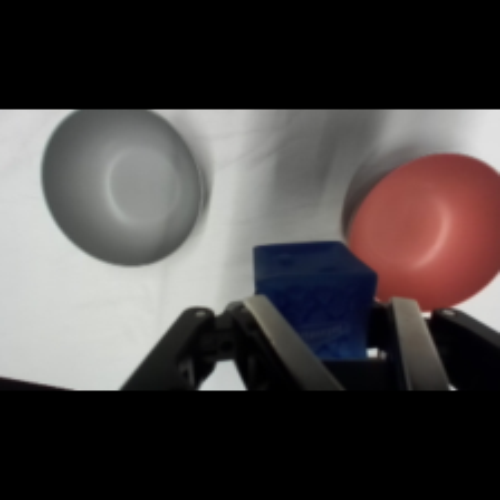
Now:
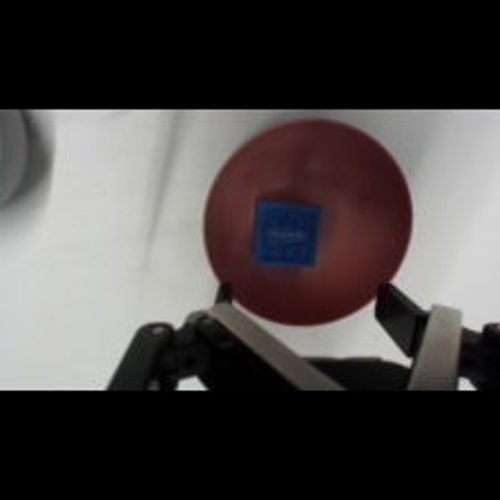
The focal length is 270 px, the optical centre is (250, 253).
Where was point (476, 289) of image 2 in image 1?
out of view
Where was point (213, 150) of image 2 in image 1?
[334, 178]
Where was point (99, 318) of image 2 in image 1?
hidden
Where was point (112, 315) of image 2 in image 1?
hidden
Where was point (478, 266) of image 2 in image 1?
out of view
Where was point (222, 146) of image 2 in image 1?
[341, 174]
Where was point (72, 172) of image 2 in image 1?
[224, 206]
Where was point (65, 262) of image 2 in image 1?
[216, 275]
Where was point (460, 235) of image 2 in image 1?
out of view
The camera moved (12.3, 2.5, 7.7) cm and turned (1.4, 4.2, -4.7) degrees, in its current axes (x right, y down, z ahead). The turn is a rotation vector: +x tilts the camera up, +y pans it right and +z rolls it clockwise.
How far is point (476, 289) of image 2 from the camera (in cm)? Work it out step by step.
Match in image 1: out of view, so can't triangulate
Estimated depth ≈ 30.4 cm
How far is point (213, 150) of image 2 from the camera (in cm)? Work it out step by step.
Match in image 1: (334, 178)
Lens distortion: small
Without the rotation = (334, 178) rotated by (-1.4, -4.2, 4.7) degrees = (318, 193)
Disparity in x = 318 - 213 = 105 px
Pixels from centre = 318 - 250 = 68 px
Depth = (focal length · move right - pixels from centre · move ahead) / disparity = (270 · 12.3 - 68 · 7.7) / 105 = (3321 - 523.6) / 105 = 2797.4 / 105 = 26.6 cm
